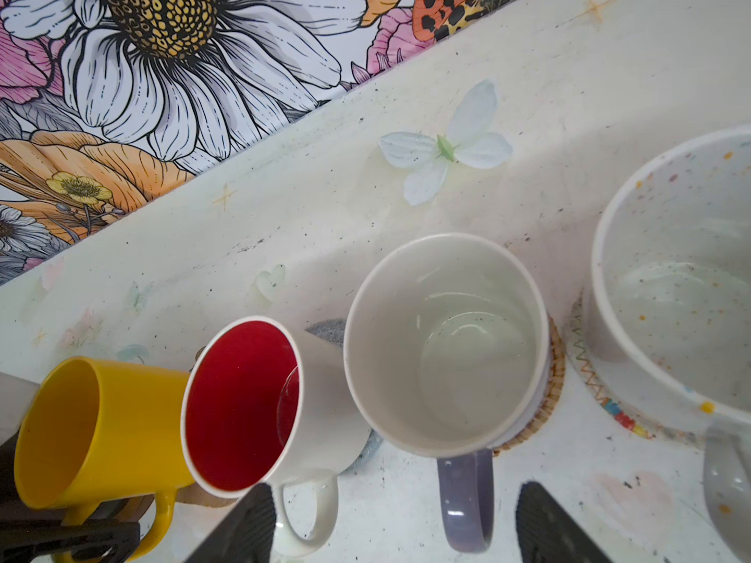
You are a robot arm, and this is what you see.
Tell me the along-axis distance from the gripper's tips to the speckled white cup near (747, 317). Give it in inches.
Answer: Something like 3.4 in.
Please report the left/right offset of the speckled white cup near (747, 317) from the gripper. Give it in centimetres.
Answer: Maybe 16.8 cm right.
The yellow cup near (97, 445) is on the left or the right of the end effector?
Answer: Left, I think.
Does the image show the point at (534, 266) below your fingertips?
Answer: No.
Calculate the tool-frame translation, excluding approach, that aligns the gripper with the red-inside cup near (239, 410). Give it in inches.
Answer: Move the gripper 4.0 in left and 2.9 in down.
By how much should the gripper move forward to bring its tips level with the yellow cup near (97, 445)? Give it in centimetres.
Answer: 7.4 cm.
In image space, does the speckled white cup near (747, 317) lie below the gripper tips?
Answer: No.
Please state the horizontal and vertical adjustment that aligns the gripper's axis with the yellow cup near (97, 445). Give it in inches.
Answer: The in-plane displacement from the gripper axis to the yellow cup near (97, 445) amounts to 6.5 in left and 2.6 in down.
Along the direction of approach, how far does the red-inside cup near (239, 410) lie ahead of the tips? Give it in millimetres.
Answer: Roughly 108 mm ahead of the tips.
